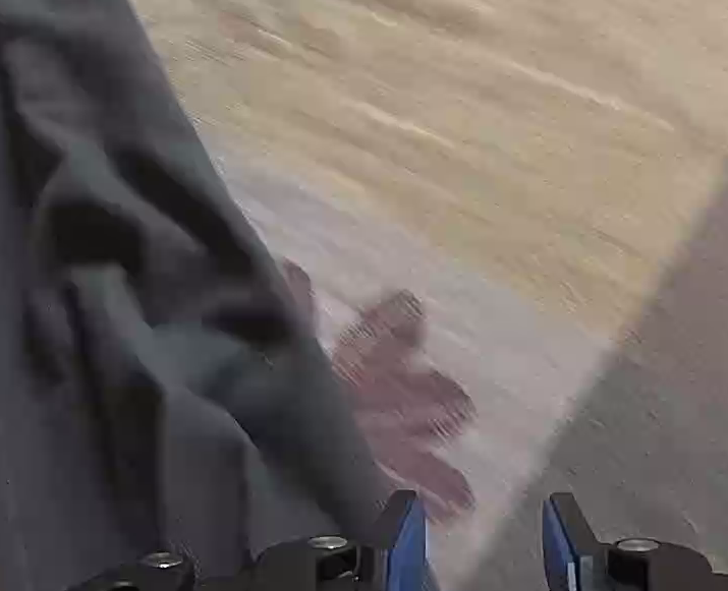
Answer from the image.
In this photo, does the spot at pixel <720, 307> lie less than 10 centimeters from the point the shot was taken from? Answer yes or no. no
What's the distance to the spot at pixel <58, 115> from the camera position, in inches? It's roughly 12.3 inches from the lens.
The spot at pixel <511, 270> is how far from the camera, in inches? About 8.3 inches.
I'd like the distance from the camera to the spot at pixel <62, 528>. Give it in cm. The camera is 25.2 centimeters from the spot at pixel <62, 528>.
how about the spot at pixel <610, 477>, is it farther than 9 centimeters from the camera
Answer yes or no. yes
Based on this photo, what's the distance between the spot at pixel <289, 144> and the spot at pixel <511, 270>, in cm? Close to 9.2 centimeters.
